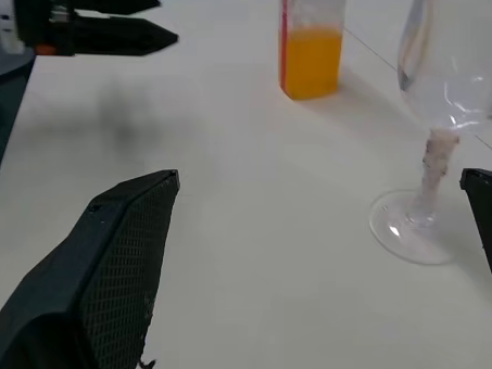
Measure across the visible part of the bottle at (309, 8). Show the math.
Physical size ≈ 6.0 cm
Opposite edges: (281, 6), (344, 11)
Apparent size = √((344 − 281)² + (11 − 6)²) = 63 px
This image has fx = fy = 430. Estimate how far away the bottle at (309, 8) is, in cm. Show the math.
Distance from the camera = focal length × physical size ÷ apparent size = 430 × 6.0 ÷ 63 = 41.0 cm
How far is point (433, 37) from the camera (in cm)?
19.9
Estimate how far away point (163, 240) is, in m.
0.093
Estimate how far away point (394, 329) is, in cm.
22.2
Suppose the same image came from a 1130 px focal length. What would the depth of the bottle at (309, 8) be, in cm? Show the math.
Distance from the camera = focal length × physical size ÷ apparent size = 1130 × 6.0 ÷ 63 = 107.6 cm
